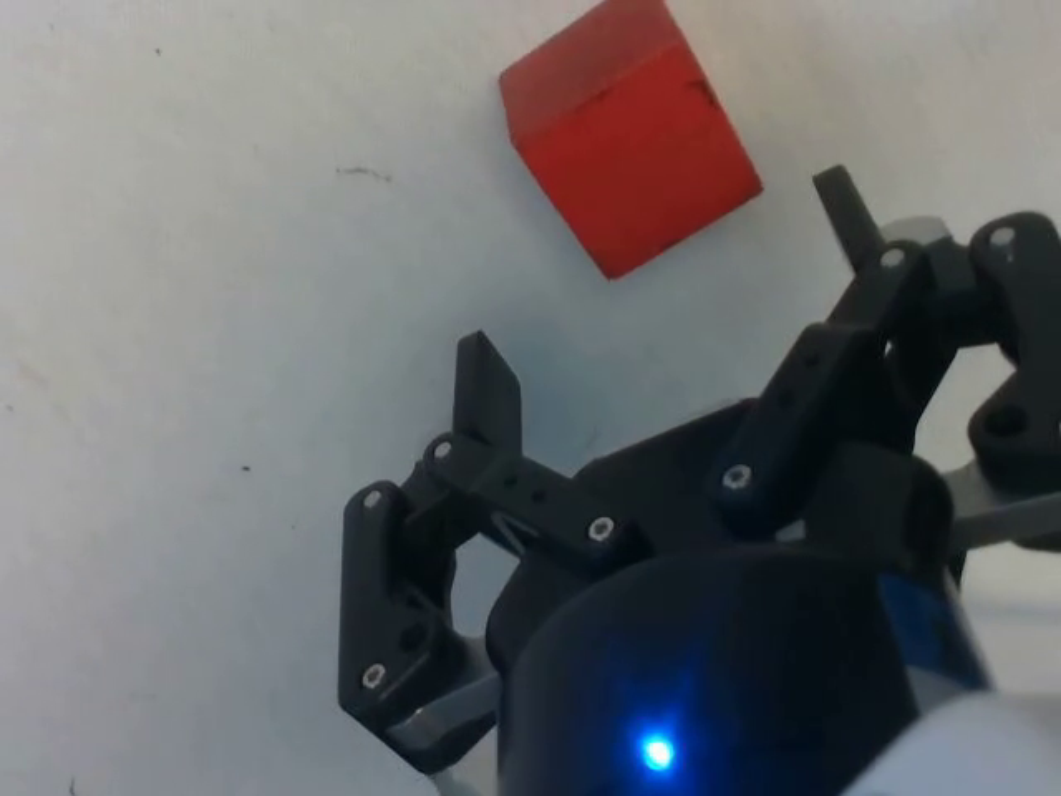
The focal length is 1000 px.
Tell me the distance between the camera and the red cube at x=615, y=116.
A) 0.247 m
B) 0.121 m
A)
